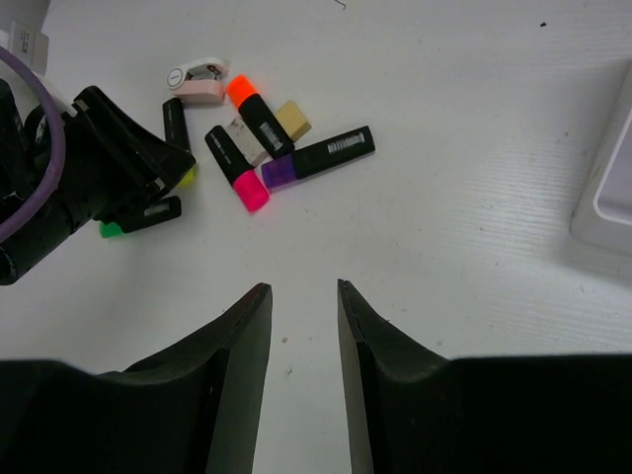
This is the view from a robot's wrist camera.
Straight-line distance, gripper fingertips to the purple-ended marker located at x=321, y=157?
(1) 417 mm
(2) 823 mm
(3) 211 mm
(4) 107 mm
(3)
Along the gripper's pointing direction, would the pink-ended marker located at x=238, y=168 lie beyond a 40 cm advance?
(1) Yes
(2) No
(2)
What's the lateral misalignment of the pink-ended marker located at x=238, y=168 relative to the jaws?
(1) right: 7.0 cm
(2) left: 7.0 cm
(2)
